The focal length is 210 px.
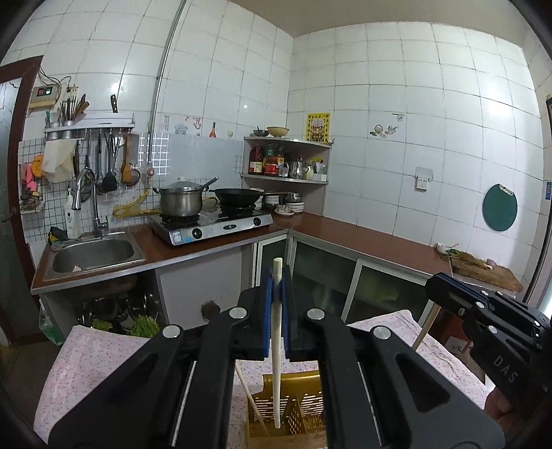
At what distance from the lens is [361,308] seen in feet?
3.949

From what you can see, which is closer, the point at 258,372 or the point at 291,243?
the point at 258,372

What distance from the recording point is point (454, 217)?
117.3 centimetres

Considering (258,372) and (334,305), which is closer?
(258,372)

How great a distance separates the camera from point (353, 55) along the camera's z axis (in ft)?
4.747

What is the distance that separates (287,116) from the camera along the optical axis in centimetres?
203.5

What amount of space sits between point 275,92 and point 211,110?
0.793 m

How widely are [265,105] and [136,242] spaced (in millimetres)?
1605

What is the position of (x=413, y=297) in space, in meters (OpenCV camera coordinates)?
(0.781, 0.436, 0.968)

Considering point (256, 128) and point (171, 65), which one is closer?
point (171, 65)

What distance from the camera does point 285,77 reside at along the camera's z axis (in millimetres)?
1890

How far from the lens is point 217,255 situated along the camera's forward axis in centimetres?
112.7

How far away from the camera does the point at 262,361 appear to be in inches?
16.41

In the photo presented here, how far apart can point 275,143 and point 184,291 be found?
1345 millimetres

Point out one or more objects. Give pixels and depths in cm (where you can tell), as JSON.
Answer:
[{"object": "yellow slotted utensil holder", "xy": [304, 408]}, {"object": "pale chopstick", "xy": [276, 363]}, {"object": "brown counter", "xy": [362, 238], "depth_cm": 138.0}, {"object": "sink", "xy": [93, 254], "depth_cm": 73.3}, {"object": "pink flowered cloth", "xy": [97, 359]}, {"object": "pot", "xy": [181, 200], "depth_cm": 102.9}]

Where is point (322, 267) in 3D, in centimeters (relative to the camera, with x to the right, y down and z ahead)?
(31.6, 31.7, 139.6)

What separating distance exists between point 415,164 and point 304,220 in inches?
39.96

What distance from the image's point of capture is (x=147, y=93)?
1.009 m
